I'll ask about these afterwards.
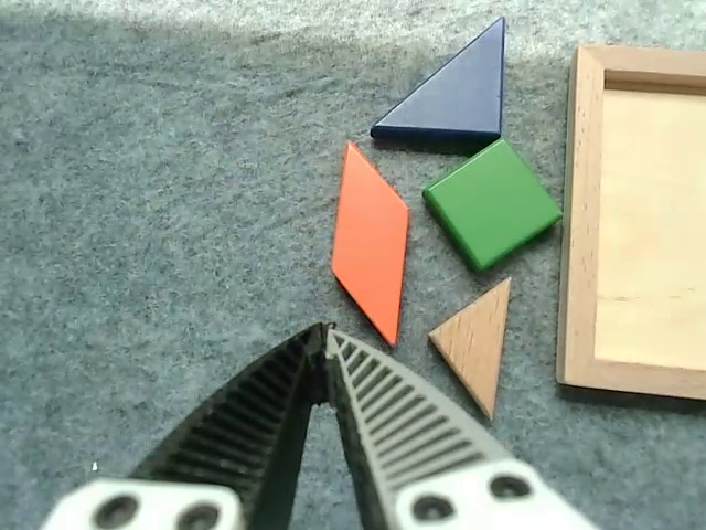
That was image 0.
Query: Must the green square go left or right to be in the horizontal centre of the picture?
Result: Left
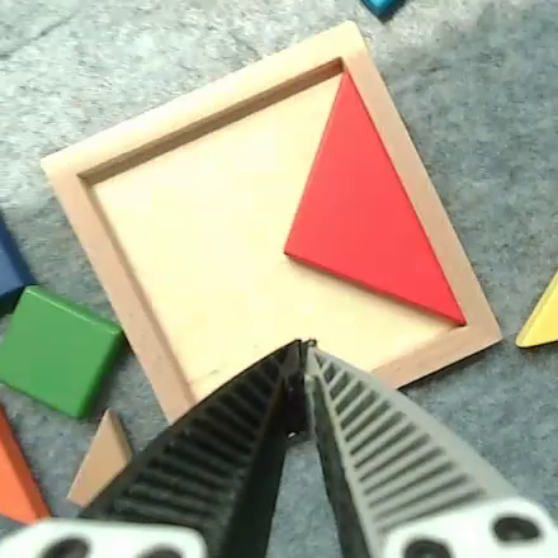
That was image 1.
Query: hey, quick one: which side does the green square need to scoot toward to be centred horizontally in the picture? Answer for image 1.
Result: Right
